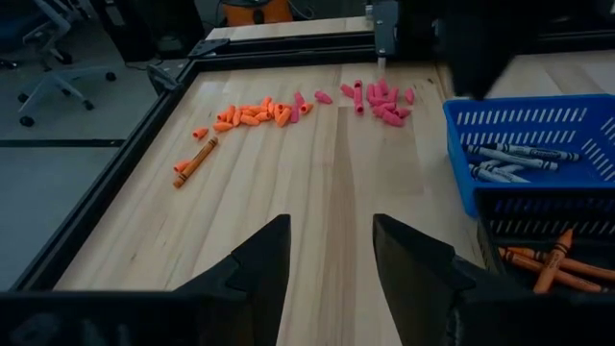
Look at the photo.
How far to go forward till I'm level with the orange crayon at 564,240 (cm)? ~11 cm
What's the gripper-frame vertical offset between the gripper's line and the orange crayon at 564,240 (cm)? Down 7 cm
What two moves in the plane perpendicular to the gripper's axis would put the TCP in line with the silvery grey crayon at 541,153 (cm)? Right 22 cm, down 3 cm
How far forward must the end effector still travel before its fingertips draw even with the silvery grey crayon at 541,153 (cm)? ~20 cm
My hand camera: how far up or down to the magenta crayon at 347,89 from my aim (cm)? Up 2 cm
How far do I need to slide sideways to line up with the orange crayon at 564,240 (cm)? Right 18 cm
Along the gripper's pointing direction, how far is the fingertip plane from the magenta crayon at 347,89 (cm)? ~35 cm
